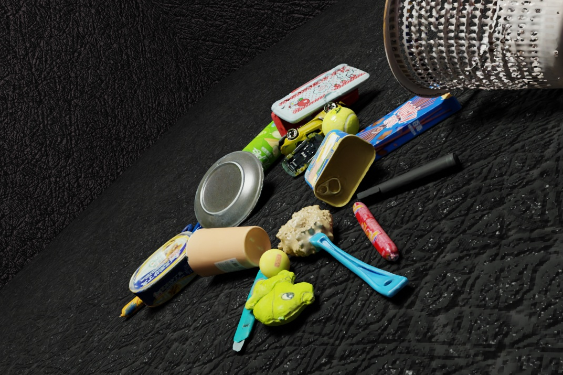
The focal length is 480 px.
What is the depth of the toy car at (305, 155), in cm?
89.5
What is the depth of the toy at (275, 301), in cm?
56.8
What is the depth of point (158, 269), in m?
0.822
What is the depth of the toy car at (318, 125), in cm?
92.8
